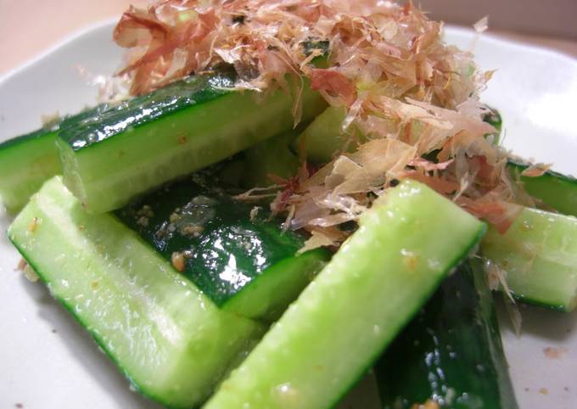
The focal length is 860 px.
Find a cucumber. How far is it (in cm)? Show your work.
Position in the image: (169, 138)
Edges: (64, 171), (316, 92)
Apparent size = √((316 − 64)² + (171 − 92)²) = 264 px
Real size ≈ 4.6 cm
Depth = focal length × real size / apparent size = 860 × 4.6 / 264 = 15.0 cm
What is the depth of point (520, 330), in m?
0.153
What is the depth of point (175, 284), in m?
0.139
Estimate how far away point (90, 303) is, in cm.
14.5
